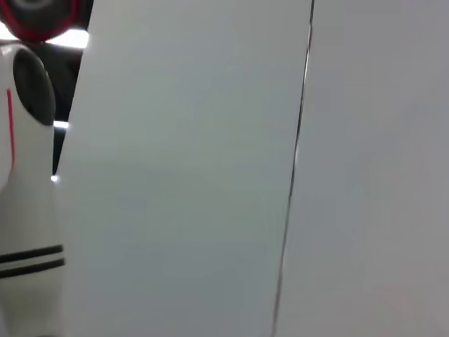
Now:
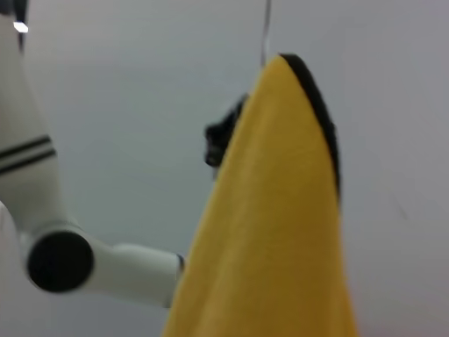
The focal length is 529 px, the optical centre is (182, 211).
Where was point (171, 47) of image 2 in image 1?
[205, 158]
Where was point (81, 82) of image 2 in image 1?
[116, 185]
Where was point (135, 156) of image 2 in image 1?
[161, 261]
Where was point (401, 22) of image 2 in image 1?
[435, 149]
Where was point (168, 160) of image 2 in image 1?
[195, 267]
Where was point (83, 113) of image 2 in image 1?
[114, 215]
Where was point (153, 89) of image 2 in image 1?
[184, 197]
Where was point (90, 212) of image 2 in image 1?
[111, 315]
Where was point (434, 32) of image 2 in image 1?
out of view
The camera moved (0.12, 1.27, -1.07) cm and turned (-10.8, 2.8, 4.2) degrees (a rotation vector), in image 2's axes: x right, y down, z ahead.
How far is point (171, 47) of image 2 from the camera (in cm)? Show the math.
In image 1: (205, 158)
Lens distortion: small
Without the rotation = (205, 158) rotated by (10.8, -2.8, -4.2) degrees = (172, 54)
Parallax in y = 54 − 47 = 7 px, too small to triangulate
Depth by eye ≈ 83.7 cm
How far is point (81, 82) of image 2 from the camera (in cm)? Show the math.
In image 1: (116, 185)
Lens distortion: small
Without the rotation = (116, 185) rotated by (10.8, -2.8, -4.2) degrees = (82, 88)
Parallax in y = 88 − 82 = 6 px, too small to triangulate
Depth by eye ≈ 84.2 cm
